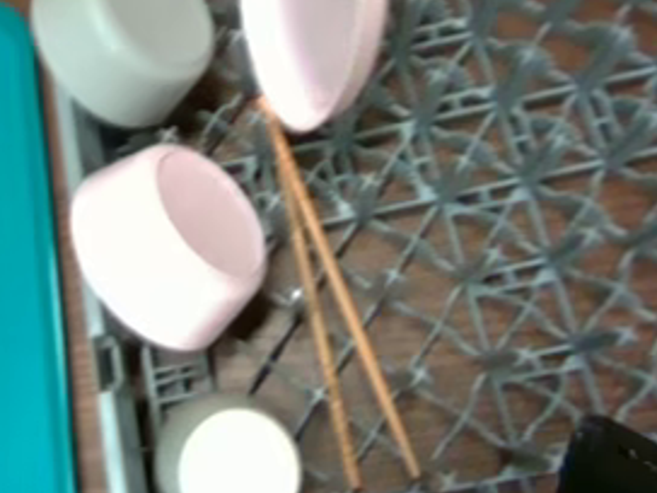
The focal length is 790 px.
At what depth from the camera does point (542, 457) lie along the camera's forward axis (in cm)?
48.1

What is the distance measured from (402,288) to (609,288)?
120 mm

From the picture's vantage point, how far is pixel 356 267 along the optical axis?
52.1 cm

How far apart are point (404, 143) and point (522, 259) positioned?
102 mm

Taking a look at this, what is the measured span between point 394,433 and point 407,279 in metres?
0.096

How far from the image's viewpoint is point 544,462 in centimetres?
47.9

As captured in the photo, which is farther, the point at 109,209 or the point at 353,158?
the point at 353,158

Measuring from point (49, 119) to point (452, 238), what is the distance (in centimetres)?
29.0

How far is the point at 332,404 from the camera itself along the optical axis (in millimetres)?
493

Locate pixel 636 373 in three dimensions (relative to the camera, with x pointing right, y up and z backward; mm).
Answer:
(172, -71, -498)

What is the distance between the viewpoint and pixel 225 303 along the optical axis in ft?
1.363

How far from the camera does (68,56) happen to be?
1.401ft

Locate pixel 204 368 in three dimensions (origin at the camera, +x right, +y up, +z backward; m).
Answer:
(-0.080, -0.076, -0.498)

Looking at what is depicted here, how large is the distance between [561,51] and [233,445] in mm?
342

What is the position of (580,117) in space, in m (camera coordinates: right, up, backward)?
(0.159, 0.085, -0.535)

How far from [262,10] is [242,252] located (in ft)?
0.542

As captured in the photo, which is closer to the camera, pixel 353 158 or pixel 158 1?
pixel 158 1

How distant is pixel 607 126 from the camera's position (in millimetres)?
534

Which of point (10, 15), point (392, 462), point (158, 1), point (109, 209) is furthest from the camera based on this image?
point (10, 15)

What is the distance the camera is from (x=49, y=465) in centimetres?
49.3

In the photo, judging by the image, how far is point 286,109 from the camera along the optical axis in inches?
18.62

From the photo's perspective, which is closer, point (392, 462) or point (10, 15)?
point (392, 462)

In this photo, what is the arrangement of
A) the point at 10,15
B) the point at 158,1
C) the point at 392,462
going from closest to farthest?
1. the point at 158,1
2. the point at 392,462
3. the point at 10,15
